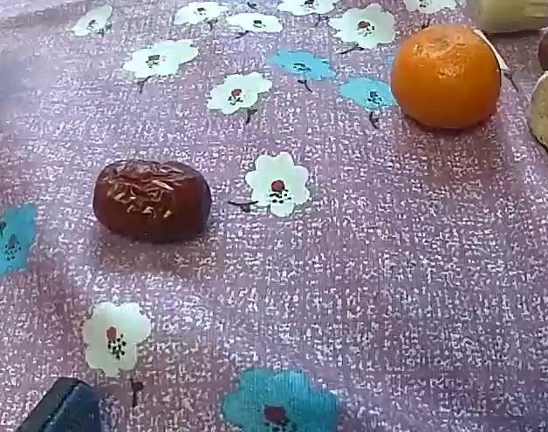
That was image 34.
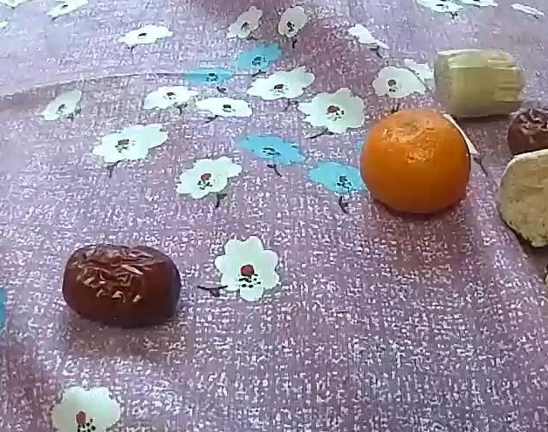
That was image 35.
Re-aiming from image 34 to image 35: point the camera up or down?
Up

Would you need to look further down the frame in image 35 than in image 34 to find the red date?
Yes

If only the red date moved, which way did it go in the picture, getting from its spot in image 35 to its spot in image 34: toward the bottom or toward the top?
Toward the top

